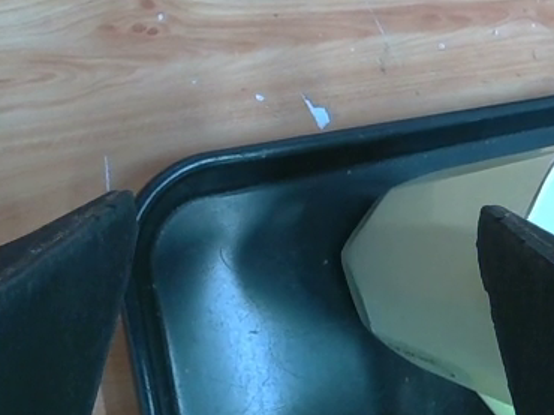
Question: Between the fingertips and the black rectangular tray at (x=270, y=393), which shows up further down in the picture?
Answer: The black rectangular tray at (x=270, y=393)

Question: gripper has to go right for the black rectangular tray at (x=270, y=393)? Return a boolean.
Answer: False

